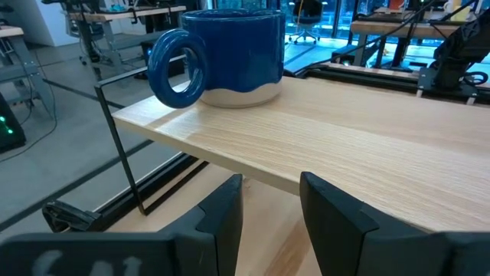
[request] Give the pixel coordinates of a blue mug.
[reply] (230,54)
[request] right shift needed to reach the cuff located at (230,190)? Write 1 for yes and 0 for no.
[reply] I don't see a cuff.
